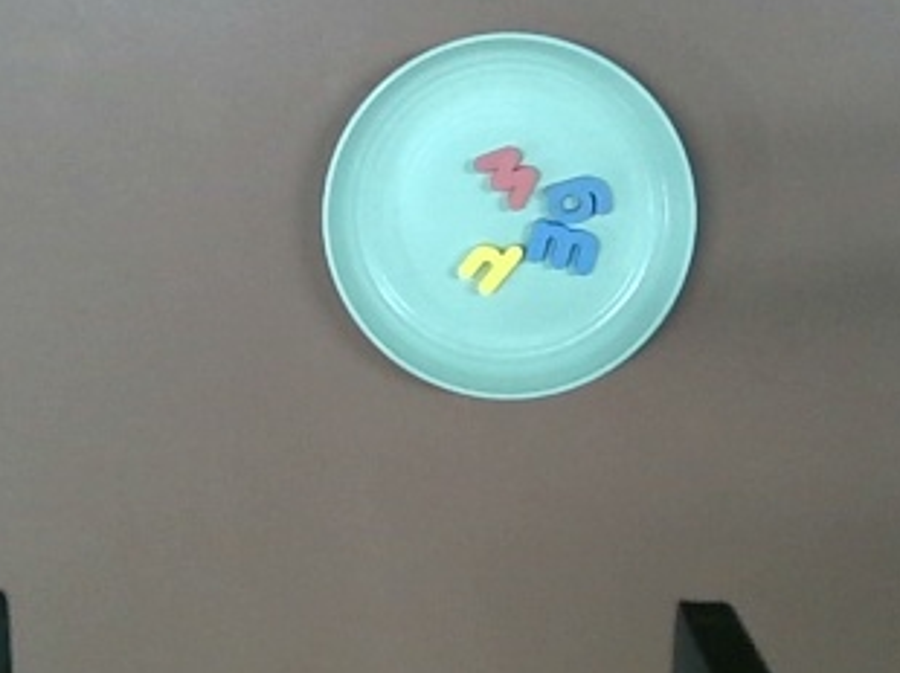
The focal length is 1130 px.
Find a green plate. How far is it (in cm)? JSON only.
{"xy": [419, 221], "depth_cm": 62.8}
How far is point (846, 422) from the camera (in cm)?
64.5
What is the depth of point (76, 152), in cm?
63.5
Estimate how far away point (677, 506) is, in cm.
65.9
